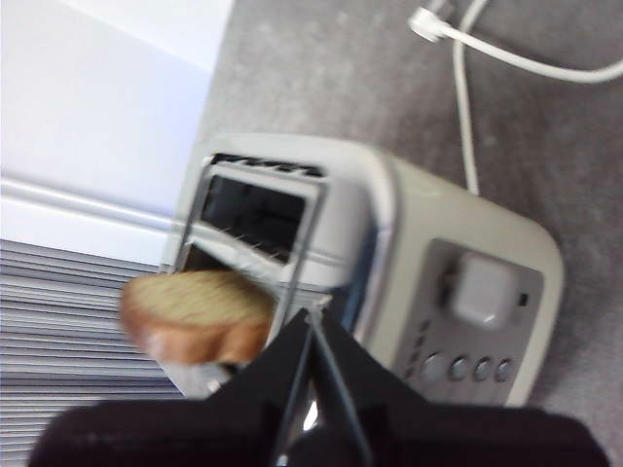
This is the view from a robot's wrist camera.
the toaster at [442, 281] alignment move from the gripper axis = right 0.055 m, then down 0.021 m
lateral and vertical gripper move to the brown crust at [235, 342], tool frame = left 0.045 m, then down 0.065 m
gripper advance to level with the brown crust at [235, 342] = 0.088 m
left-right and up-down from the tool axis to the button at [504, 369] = right 0.103 m, then down 0.088 m
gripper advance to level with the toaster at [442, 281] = 0.073 m
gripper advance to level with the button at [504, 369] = 0.097 m
